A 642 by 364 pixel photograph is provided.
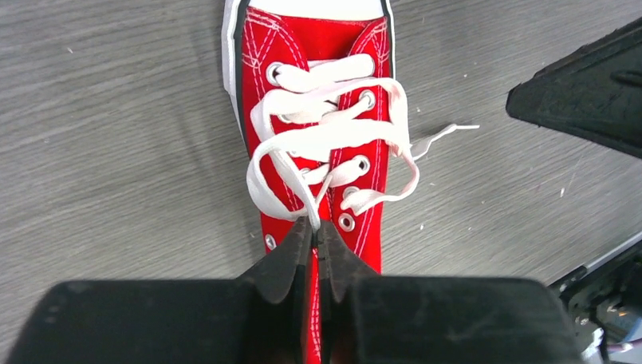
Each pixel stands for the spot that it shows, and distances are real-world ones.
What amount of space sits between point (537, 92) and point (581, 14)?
20.6 centimetres

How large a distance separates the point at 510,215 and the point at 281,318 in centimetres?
29.1

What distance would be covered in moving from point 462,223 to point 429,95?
0.108 m

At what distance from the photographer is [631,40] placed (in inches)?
4.51

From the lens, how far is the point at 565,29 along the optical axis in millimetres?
269

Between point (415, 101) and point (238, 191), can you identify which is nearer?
point (238, 191)

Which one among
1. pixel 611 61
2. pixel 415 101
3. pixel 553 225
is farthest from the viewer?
pixel 553 225

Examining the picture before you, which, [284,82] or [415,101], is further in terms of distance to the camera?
[415,101]

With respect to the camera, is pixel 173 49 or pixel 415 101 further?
pixel 415 101

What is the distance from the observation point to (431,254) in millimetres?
270

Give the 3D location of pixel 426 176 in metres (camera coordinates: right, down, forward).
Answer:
(0.076, -0.004, 0.249)

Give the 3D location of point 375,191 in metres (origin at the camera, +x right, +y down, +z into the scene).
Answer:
(0.027, 0.005, 0.171)

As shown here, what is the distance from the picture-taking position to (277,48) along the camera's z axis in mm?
144

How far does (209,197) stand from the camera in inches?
7.57

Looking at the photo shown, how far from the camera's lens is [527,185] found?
295 millimetres

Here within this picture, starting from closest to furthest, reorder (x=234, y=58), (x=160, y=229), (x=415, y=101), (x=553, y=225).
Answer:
(x=234, y=58)
(x=160, y=229)
(x=415, y=101)
(x=553, y=225)

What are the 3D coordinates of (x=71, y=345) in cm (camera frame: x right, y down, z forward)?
(-2.2, 1.5, 3.0)

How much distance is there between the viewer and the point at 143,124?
17.1 cm

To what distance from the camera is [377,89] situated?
17.0 cm

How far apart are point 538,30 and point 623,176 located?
0.201m

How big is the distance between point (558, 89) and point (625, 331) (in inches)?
17.12

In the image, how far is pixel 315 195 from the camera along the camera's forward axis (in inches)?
6.49

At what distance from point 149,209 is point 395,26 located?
0.178 m
